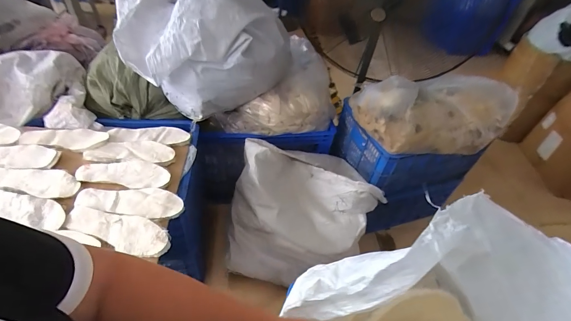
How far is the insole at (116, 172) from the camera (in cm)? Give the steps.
Edge pixels: (75, 174), (170, 174)
Real size ~ 28.8 cm
Size in pixels = 170 - 75 = 95 px
Focal length ~ 290 px
Depth = focal length * real size / size in pixels = 290 * 28.8 / 95 = 87.9 cm
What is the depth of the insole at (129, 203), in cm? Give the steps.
Edge pixels: (74, 203), (183, 203)
Real size ~ 30.7 cm
Size in pixels = 183 - 74 = 109 px
Depth = focal length * real size / size in pixels = 290 * 30.7 / 109 = 81.7 cm
